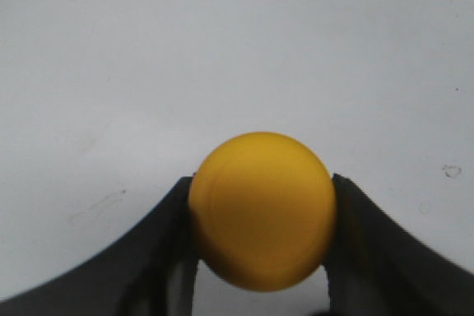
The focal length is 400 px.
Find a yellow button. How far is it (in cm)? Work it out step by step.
Position in the image: (264, 201)
Edges: (262, 132), (262, 290)
Apparent size = 290 - 132 = 158 px
Physical size ≈ 4.0 cm
Depth = focal length * physical size / apparent size = 400 * 4.0 / 158 = 10.1 cm
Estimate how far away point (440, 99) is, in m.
0.209
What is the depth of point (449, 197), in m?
0.193
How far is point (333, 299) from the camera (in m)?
0.111
